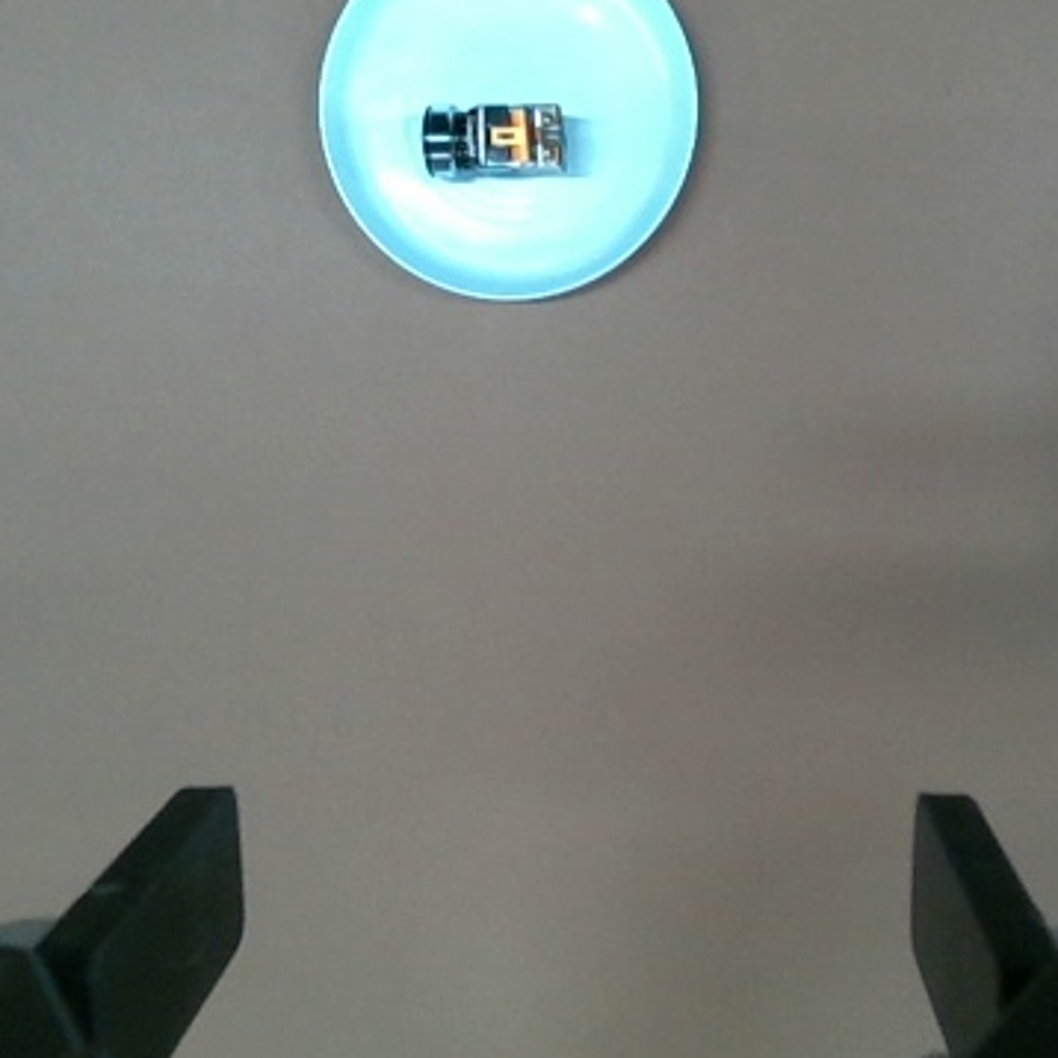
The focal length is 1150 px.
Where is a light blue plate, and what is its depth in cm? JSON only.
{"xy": [497, 10], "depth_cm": 56.6}
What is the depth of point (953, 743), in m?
0.61
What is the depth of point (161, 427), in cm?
59.7
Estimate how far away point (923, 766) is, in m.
0.61
